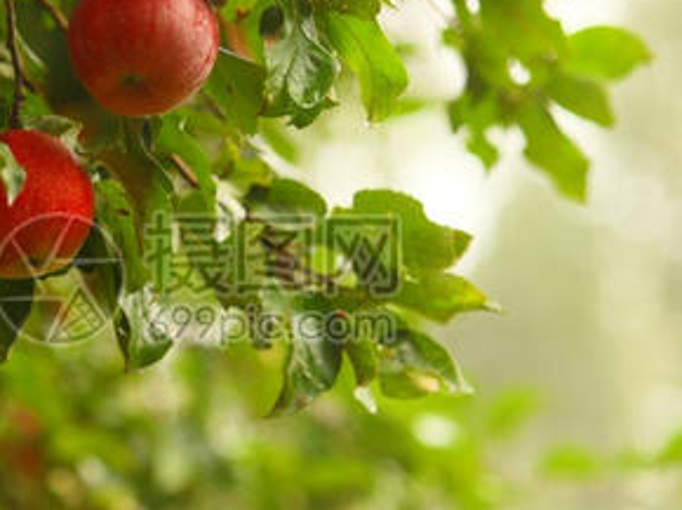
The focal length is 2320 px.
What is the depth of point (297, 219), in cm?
127.0
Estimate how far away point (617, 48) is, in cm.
153.8
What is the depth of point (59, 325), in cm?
148.2
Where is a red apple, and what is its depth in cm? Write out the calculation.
Location: (142, 41)
Endpoints: (69, 41), (219, 43)
Size in pixels = sqrt((219 - 69)^2 + (43 - 41)^2) = 150 px
Physical size: about 7.2 cm
Distance = focal length * physical size / size in pixels = 2320 * 7.2 / 150 = 111.4 cm
